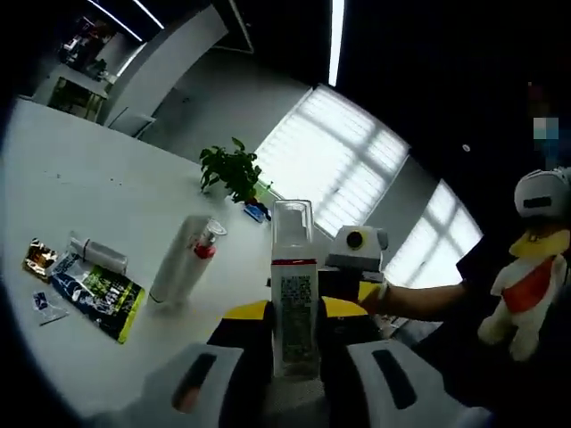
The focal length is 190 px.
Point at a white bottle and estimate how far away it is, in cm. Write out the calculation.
Pixel: (293, 290)
Edges: (271, 289), (318, 289)
Size in the image = 318 − 271 = 47 px
Actual size ≈ 2.7 cm
Distance = focal length × actual size / size in the image = 190 × 2.7 / 47 = 10.9 cm
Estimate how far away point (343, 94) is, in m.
2.37
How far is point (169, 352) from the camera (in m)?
0.17
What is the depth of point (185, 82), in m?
2.50
